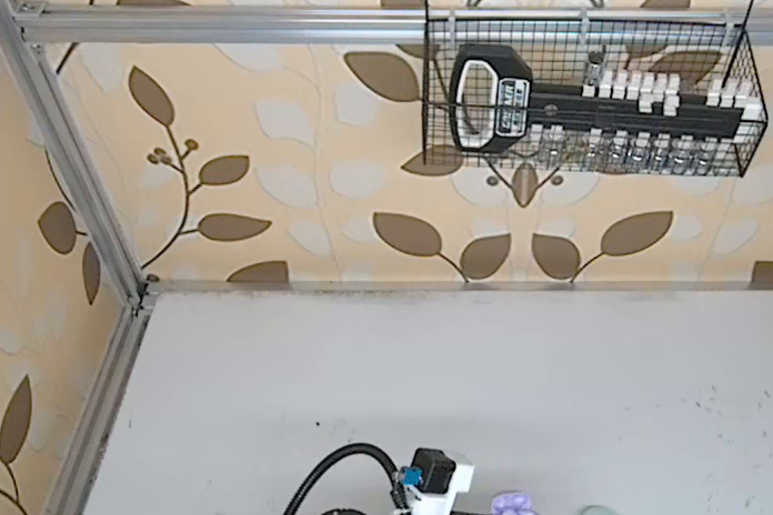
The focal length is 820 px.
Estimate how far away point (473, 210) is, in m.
1.158
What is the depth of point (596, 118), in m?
0.859
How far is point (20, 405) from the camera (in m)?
0.985
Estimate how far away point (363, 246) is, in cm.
120.1
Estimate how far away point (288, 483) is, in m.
0.739
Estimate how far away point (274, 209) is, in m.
1.152
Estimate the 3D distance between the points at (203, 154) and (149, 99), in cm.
9.9
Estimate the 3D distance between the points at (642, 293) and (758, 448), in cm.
29.2
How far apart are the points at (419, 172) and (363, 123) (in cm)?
10.7
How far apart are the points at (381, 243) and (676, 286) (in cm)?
44.8
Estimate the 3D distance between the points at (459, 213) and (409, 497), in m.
0.575
